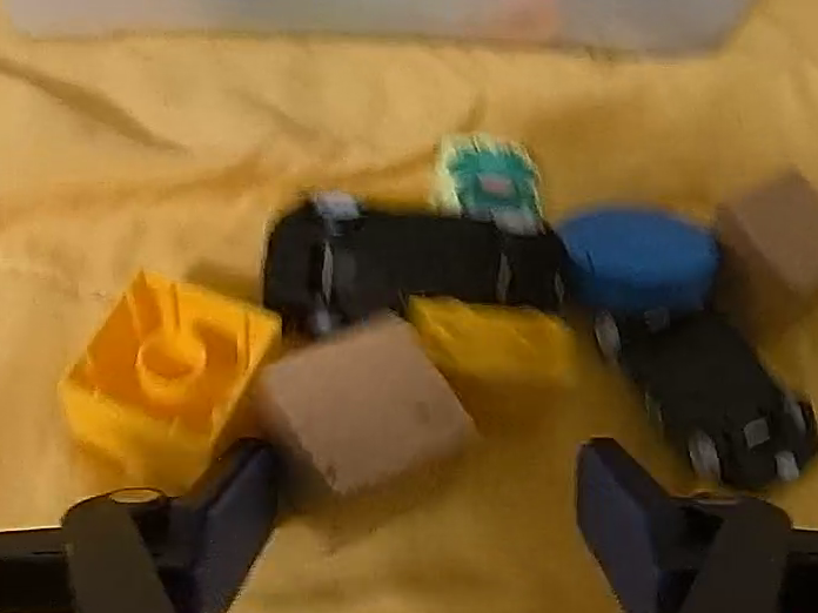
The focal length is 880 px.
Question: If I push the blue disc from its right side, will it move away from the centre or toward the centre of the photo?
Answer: Toward the centre

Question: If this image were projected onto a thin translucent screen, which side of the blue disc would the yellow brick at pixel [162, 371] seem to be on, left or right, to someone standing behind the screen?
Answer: Right

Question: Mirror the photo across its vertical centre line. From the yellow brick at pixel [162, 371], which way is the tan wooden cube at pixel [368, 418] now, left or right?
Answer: Left

